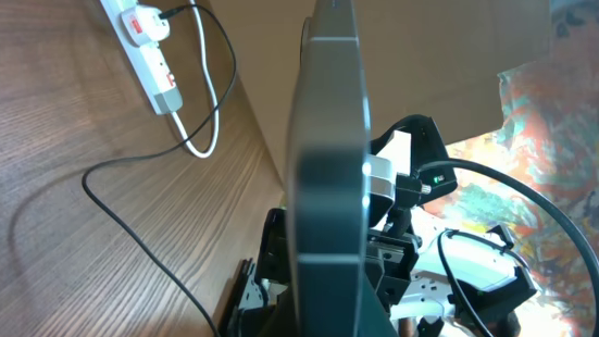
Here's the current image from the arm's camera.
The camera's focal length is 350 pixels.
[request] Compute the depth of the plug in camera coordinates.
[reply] about 47.2 cm
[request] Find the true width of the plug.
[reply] about 4.6 cm
